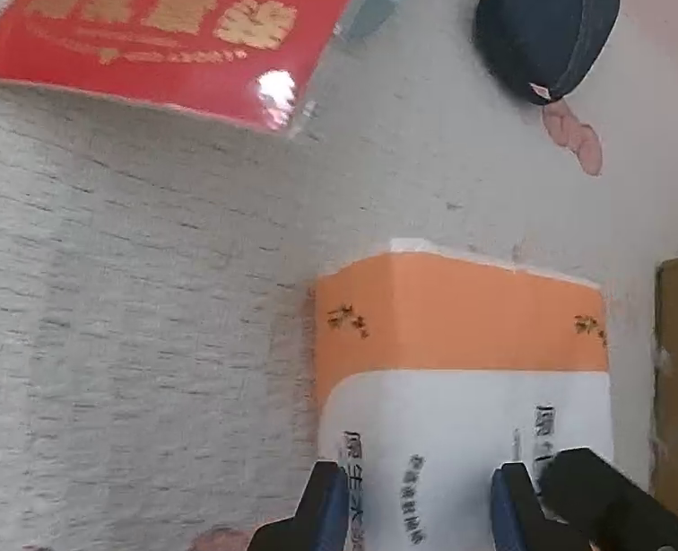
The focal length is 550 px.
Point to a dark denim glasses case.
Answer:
(551, 10)

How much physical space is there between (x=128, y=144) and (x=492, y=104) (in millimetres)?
152

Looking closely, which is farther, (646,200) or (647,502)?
(646,200)

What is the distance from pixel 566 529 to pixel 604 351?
2.94 inches

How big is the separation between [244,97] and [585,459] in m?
0.11

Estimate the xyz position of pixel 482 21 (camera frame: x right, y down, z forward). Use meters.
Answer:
(0.056, -0.107, 0.208)

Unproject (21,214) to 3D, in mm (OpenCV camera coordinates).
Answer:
(-72, -15, 109)

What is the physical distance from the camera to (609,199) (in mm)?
266

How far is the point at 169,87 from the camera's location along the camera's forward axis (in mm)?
100

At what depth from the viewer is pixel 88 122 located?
12.2 cm

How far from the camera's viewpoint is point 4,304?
0.10 meters

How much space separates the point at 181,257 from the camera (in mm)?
131

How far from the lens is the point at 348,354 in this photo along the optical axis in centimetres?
12.7

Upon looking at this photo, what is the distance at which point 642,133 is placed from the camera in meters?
0.31

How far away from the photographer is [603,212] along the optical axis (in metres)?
0.26

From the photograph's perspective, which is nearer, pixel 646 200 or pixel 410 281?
pixel 410 281

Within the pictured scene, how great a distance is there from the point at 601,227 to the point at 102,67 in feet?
0.78

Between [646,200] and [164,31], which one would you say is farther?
[646,200]
